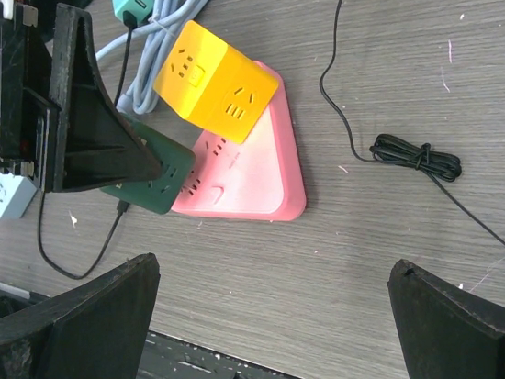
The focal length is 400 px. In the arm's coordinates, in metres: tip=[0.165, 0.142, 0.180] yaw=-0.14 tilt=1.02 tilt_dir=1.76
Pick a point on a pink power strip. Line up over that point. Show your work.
Pink power strip: pixel (245, 181)
Spot straight below the gripper: (382, 257)
Gap right in the picture: about -0.095 m
Gap up in the picture: about 0.059 m
Picture right, in the arm's axes = (cos(yaw), sin(yaw)) = (cos(-0.14), sin(-0.14)) = (0.990, -0.140)
Picture up, in the arm's axes = (-sin(yaw), cos(yaw)) = (0.140, 0.990)
Move = gap right * picture right + gap up * picture up = -0.095 * (0.990, -0.140) + 0.059 * (0.140, 0.990) = (-0.086, 0.072) m
Target = tip + move = (0.165, 0.142) + (-0.086, 0.072) = (0.079, 0.214) m
Distance to move = sqrt((-0.086)^2 + 0.072^2) = 0.112 m
Lined up already (within 0.02 m)? 0.112 >= 0.02, so no
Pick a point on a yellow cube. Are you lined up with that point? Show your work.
Yellow cube: pixel (212, 84)
Spot straight below the gripper: (382, 257)
Gap right in the picture: about -0.089 m
Gap up in the picture: about 0.118 m
Picture right, in the arm's axes = (cos(yaw), sin(yaw)) = (cos(-0.14), sin(-0.14)) = (0.990, -0.140)
Picture up, in the arm's axes = (-sin(yaw), cos(yaw)) = (0.140, 0.990)
Move = gap right * picture right + gap up * picture up = -0.089 * (0.990, -0.140) + 0.118 * (0.140, 0.990) = (-0.072, 0.129) m
Target = tip + move = (0.165, 0.142) + (-0.072, 0.129) = (0.093, 0.271) m
Distance to move = sqrt((-0.072)^2 + 0.129^2) = 0.148 m
Lined up (within 0.02 m)? 0.148 >= 0.02, so no
